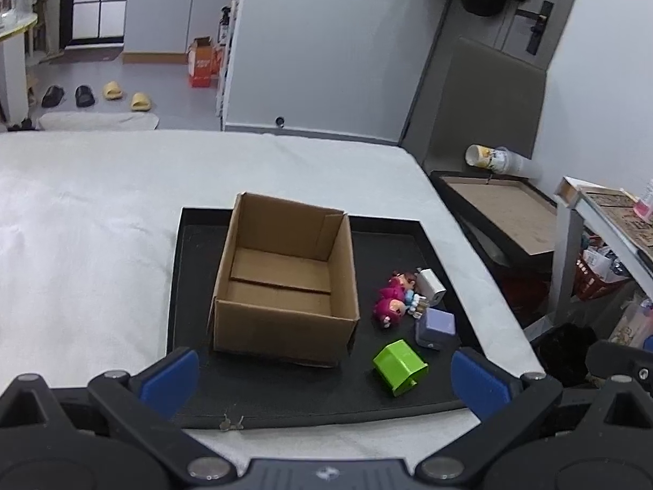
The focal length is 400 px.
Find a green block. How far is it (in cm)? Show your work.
Position in the image: (399, 369)
Endpoints: (383, 381), (415, 352)
Span in pixels = sqrt((415 - 383)**2 + (381 - 352)**2) = 43 px
True span ~ 4.9 cm
Depth = focal length * true span / span in pixels = 400 * 4.9 / 43 = 45.6 cm
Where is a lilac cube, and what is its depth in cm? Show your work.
Position in the image: (435, 328)
Endpoints: (415, 325), (456, 333)
Span in pixels = sqrt((456 - 415)**2 + (333 - 325)**2) = 42 px
True span ~ 5.4 cm
Depth = focal length * true span / span in pixels = 400 * 5.4 / 42 = 51.4 cm
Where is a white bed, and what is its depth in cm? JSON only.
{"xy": [36, 231], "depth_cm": 50.2}
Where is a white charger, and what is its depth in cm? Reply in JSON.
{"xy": [430, 286], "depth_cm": 56.0}
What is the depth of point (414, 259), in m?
0.642
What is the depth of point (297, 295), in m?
0.516
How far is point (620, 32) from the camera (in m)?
0.727
